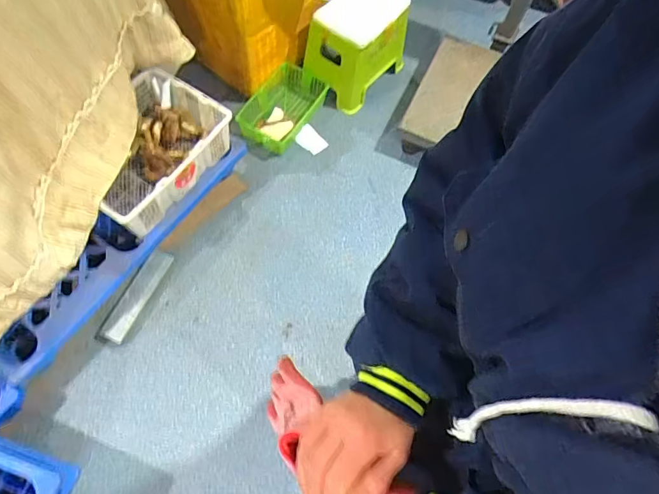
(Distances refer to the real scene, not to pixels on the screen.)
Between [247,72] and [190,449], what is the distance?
1.211 m

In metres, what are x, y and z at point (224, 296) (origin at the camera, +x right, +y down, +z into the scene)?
(-0.336, 0.158, 1.432)

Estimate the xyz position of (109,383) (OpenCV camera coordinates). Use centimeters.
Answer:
(-63.7, 39.6, 128.2)

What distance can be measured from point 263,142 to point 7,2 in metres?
0.783

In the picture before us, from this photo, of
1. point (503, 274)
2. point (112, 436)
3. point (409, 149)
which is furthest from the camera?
point (409, 149)

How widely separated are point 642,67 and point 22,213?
3.985ft

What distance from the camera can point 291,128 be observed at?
5.306 feet

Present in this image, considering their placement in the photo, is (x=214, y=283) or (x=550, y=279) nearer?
(x=550, y=279)

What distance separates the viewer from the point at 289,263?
4.759 feet

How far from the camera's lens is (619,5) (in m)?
0.219

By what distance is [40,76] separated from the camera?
3.512 feet

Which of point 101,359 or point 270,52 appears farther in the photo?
point 270,52

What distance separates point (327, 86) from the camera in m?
1.600

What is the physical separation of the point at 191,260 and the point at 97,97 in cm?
54.6

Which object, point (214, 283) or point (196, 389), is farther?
point (214, 283)

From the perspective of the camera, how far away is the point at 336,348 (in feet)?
4.514

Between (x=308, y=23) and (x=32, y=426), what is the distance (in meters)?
1.497

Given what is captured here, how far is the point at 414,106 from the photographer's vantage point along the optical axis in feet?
4.933

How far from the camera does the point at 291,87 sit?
1663 mm

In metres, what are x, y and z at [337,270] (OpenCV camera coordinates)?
(0.023, 0.076, 1.439)

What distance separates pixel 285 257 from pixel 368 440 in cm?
109.6

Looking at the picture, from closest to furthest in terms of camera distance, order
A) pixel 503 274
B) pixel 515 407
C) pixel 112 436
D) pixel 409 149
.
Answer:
pixel 515 407 < pixel 503 274 < pixel 112 436 < pixel 409 149

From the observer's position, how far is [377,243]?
151.3 centimetres
